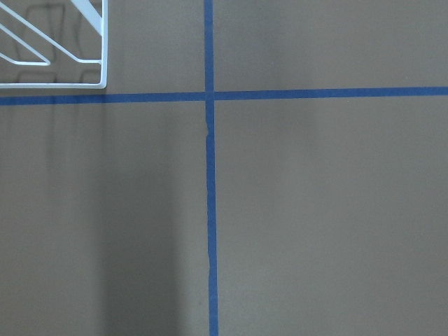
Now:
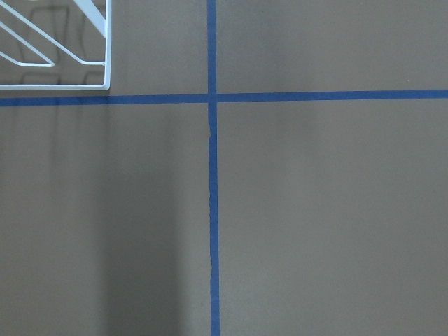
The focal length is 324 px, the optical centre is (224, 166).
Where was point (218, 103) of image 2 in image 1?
[216, 101]
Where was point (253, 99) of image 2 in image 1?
[251, 96]
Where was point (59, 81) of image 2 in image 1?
[55, 80]
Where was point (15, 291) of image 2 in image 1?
[12, 291]
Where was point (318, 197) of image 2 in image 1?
[316, 195]
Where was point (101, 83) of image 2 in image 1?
[98, 82]
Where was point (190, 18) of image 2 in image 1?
[186, 16]
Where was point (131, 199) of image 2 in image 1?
[128, 198]
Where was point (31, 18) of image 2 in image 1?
[27, 17]
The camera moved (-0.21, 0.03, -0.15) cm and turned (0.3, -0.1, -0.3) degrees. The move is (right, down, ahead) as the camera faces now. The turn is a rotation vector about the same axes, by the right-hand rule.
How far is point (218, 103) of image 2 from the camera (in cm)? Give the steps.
Same point in image 1: (216, 101)
Lens distortion: small
With the camera's turn undone = (216, 101) rotated by (-0.3, 0.1, 0.3) degrees = (217, 103)
Disparity in x = 217 - 218 = -1 px, too small to triangulate
Depth ≈ 37.0 cm
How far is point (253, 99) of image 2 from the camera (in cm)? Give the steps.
Same point in image 1: (251, 96)
Lens distortion: small
With the camera's turn undone = (251, 96) rotated by (-0.3, 0.1, 0.3) degrees = (252, 98)
Disparity in x = 252 - 253 = -1 px, too small to triangulate
Depth ≈ 37.0 cm
